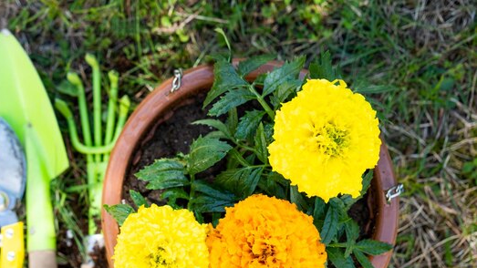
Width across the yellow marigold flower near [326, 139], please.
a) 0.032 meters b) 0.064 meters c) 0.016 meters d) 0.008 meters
b
